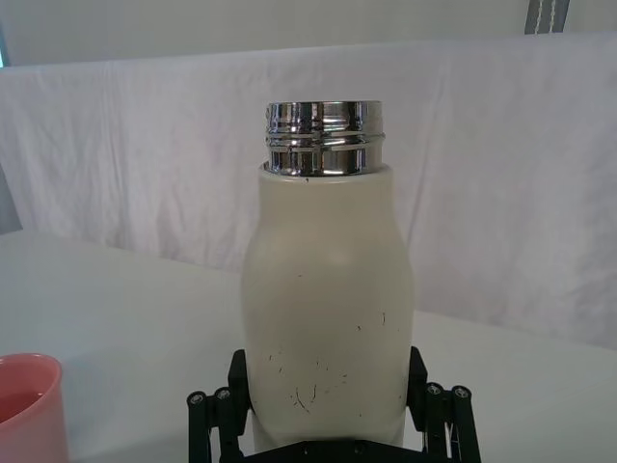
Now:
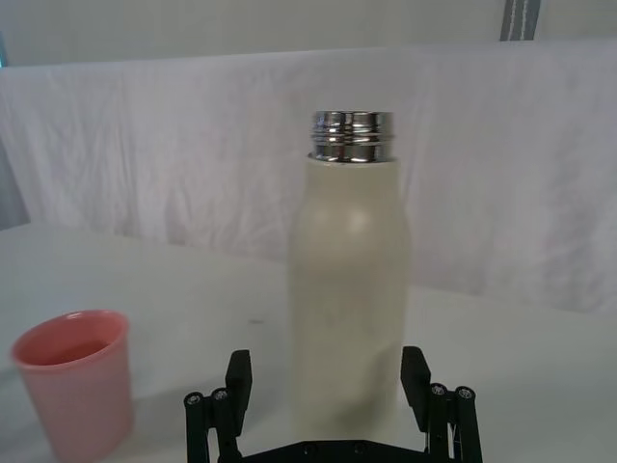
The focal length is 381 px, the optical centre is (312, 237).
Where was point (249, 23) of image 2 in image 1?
[251, 22]
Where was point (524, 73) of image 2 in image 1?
[556, 69]
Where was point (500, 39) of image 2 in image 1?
[524, 34]
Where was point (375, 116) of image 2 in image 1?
[354, 105]
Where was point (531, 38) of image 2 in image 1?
[560, 30]
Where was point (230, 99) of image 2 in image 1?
[225, 101]
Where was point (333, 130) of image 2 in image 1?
[293, 129]
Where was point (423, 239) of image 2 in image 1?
[435, 258]
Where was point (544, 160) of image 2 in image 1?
[578, 170]
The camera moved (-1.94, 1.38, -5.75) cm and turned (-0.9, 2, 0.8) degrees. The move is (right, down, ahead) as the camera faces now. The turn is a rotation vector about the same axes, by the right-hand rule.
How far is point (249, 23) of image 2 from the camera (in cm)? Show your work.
Same point in image 1: (251, 22)
Lens distortion: small
With the camera's turn undone = (251, 22) rotated by (0.9, -2, -0.8) degrees = (234, 14)
Disparity in x = 234 - 249 = -15 px
Pixels from centre = 234 - 312 = -78 px
Depth = (focal length * move right - pixels from centre * move ahead) / disparity = (381 * (-1.94) - (-78) * (-5.75)) / (-15) = (-739.14 - 448.5) / (-15) = -1187.64 / (-15) = 79.2 cm
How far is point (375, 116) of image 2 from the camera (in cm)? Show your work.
Same point in image 1: (354, 105)
Lens distortion: small
With the camera's turn undone = (354, 105) rotated by (0.9, -2, -0.8) degrees = (339, 98)
Disparity in x = 339 - 375 = -36 px
Pixels from centre = 339 - 312 = 27 px
Depth = (focal length * move right - pixels from centre * move ahead) / disparity = (381 * (-1.94) - 27 * (-5.75)) / (-36) = (-739.14 - (-155.25)) / (-36) = -583.89 / (-36) = 16.2 cm
